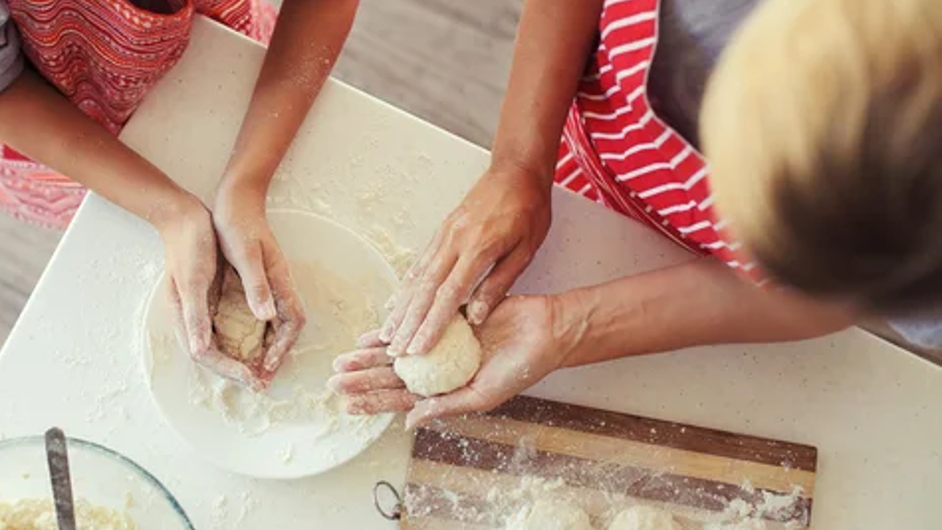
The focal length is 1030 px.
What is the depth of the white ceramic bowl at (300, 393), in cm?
99.2
